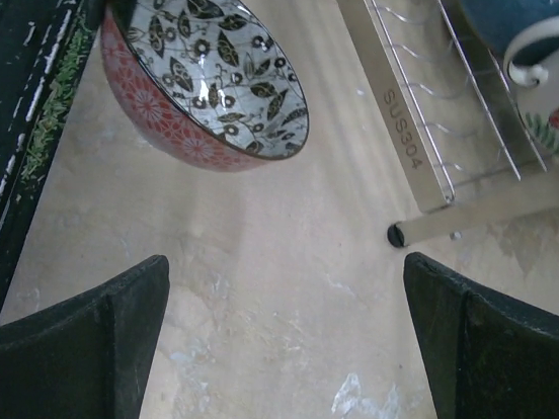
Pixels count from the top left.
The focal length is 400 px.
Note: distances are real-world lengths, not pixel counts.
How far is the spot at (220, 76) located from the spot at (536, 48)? That's roughly 0.284 metres.
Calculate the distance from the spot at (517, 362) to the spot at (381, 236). 0.277 metres or so.
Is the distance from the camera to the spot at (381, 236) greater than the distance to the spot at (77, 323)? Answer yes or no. yes
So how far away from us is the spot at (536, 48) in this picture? Its depth is about 0.343 metres.
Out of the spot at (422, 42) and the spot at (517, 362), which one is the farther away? The spot at (422, 42) is deeper.
